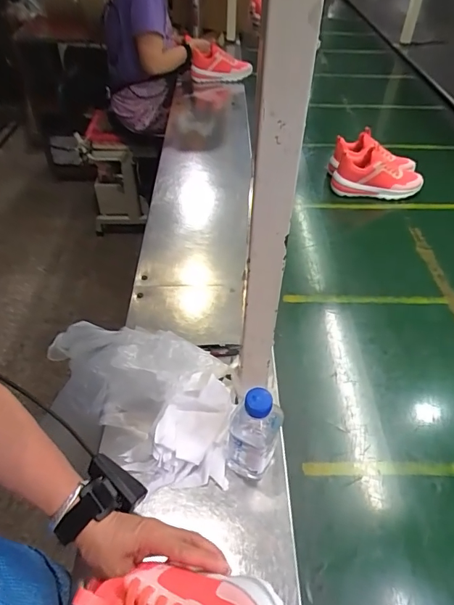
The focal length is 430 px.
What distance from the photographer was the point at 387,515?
57.6 cm

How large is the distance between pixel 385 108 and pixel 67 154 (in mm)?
1525

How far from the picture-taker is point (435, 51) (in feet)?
6.137

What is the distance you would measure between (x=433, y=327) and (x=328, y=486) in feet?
1.288

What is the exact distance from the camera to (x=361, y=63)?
73.72 inches

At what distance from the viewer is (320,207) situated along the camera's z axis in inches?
42.64

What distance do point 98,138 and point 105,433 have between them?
54.87 inches

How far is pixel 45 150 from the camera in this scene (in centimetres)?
225.8

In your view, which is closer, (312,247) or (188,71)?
(312,247)

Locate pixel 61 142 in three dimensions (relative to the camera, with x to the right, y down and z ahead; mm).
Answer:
(-836, -807, 2147)

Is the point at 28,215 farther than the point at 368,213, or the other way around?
the point at 28,215

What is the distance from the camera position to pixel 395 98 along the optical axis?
172.2 centimetres

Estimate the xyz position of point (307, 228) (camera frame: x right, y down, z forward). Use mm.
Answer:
(200, -184, 1051)

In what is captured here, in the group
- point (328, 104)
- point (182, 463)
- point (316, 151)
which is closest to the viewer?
point (182, 463)

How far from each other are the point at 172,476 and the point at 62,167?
2047 mm

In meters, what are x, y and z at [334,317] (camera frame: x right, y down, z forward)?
(0.208, 0.029, 0.821)

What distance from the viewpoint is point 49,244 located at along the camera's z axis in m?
1.996

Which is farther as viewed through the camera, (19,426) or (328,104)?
(328,104)

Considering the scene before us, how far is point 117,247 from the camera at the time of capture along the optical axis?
1944 millimetres

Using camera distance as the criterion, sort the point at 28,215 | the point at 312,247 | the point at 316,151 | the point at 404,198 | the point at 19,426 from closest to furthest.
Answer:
the point at 19,426, the point at 312,247, the point at 404,198, the point at 316,151, the point at 28,215

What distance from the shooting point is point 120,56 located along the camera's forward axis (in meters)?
1.429

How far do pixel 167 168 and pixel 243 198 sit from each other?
9.14 inches

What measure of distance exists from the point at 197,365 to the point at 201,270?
30.5 cm
